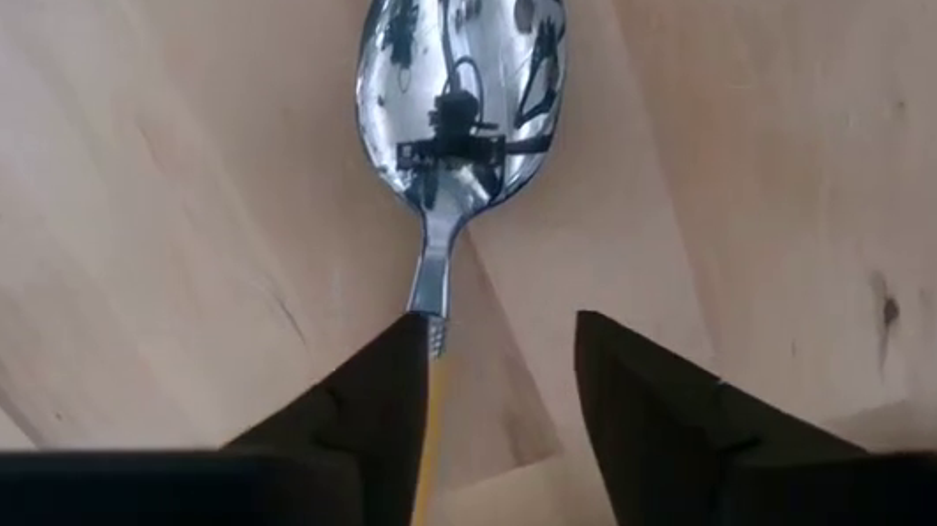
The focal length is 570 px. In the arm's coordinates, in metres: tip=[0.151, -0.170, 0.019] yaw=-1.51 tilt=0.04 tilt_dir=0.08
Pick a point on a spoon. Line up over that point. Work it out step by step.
Spoon: pixel (461, 62)
Going straight down, the gripper lands at: (493, 270)
Error right in the image ≈ -0.008 m
Error up in the image ≈ 0.052 m
Image right, in the arm's axes = (cos(yaw), sin(yaw)) = (cos(-1.51), sin(-1.51)) = (0.061, -0.998)
Image up, in the arm's axes = (-sin(yaw), cos(yaw)) = (0.998, 0.061)
Move = error right * image right + error up * image up = -0.008 * (0.061, -0.998) + 0.052 * (0.998, 0.061) = (0.051, 0.011) m
New position = tip + move = (0.151, -0.170) + (0.051, 0.011) = (0.202, -0.159) m
Distance to move = sqrt(0.051^2 + 0.011^2) = 0.052 m
Lined up before moving (within 0.02 m)? 0.052 >= 0.02, so no
